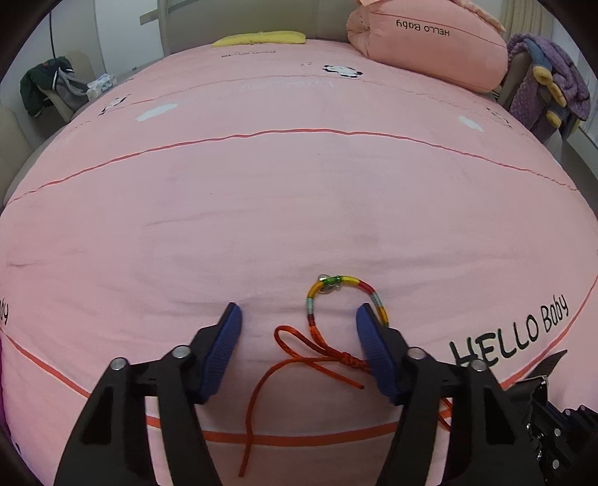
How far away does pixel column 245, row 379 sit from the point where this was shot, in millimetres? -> Looks like 92 millimetres.
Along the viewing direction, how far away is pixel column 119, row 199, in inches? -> Roughly 6.1 inches from the viewpoint.
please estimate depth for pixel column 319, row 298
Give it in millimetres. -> It's about 115 millimetres away.
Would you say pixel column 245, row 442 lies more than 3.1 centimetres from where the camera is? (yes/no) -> Yes
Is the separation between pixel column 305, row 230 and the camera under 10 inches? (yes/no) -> Yes
